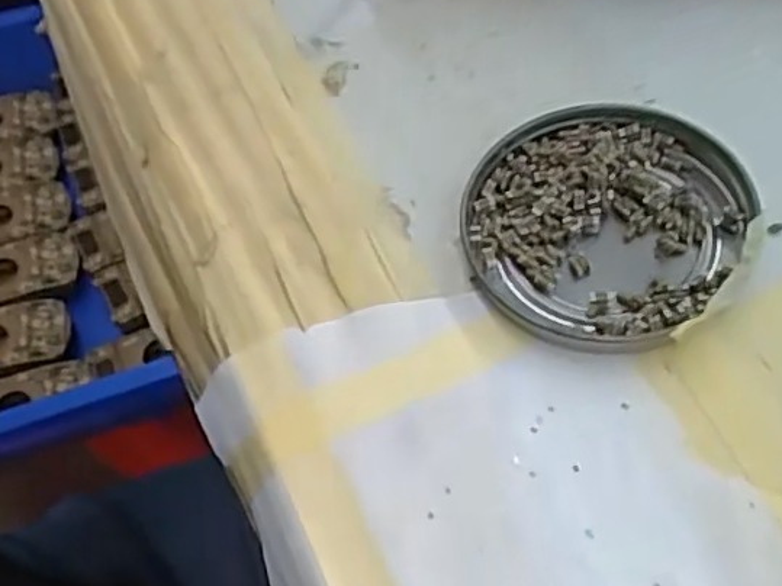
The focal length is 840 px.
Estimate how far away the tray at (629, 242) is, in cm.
23.7
